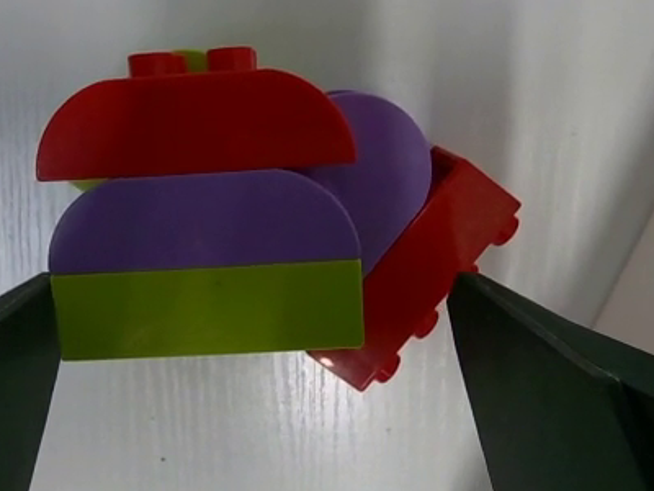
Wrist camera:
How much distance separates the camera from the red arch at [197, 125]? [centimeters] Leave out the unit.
12.1
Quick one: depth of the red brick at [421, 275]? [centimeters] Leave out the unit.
16.3
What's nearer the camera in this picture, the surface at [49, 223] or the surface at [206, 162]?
surface at [206, 162]
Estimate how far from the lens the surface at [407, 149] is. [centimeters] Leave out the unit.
15.5
